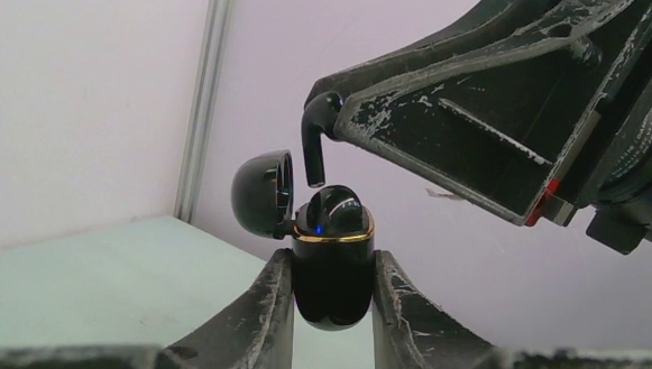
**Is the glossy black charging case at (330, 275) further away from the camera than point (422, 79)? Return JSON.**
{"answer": false}

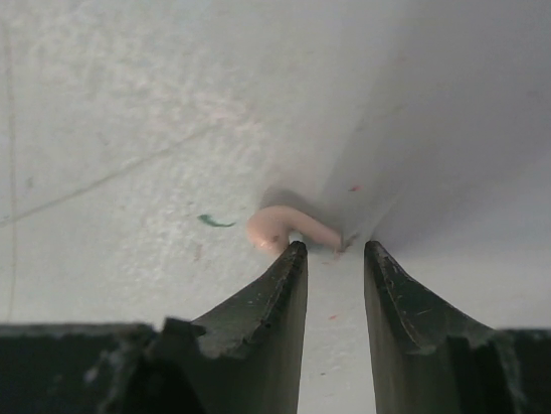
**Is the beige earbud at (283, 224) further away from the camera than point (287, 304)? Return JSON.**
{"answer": true}

